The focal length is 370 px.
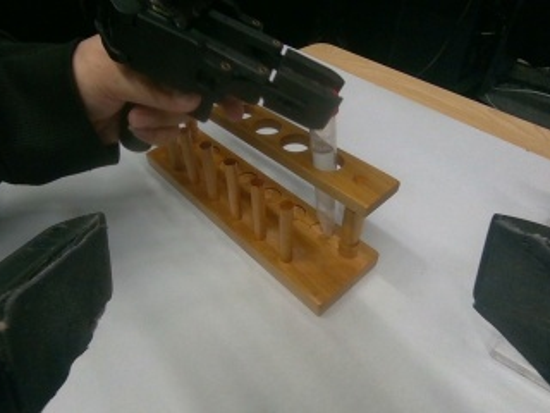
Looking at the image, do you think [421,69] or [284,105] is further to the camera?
[421,69]

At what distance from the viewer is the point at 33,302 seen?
0.059m

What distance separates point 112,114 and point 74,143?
3.3 centimetres

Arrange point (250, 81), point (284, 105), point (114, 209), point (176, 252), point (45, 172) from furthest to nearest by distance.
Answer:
point (114, 209)
point (176, 252)
point (45, 172)
point (284, 105)
point (250, 81)

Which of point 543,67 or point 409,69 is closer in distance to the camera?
point 409,69

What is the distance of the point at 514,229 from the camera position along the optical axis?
8.0 centimetres

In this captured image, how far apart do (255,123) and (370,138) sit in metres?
0.182

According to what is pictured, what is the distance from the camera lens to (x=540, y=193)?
35.9 cm

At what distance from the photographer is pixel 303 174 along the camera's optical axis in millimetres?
254

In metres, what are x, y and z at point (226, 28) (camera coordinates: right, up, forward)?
(-0.029, 0.106, 0.220)

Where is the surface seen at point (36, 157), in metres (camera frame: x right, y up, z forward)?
(-0.164, 0.034, 0.246)

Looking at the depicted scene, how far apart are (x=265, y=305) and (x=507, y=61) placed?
1914 mm

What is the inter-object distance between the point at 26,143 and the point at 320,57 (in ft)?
1.663

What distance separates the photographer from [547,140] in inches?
18.02

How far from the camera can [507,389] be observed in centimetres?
23.3

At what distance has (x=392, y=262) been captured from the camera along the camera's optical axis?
0.992 feet

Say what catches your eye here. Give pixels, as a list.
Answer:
- wooden rack (294, 224)

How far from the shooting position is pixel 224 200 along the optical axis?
1.084 feet
